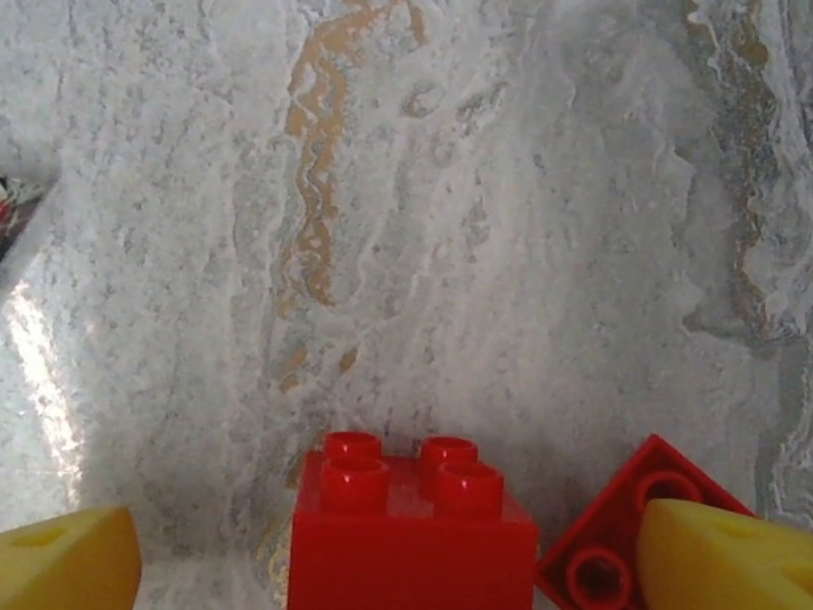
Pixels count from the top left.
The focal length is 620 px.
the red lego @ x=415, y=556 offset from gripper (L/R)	Right 0.003 metres.
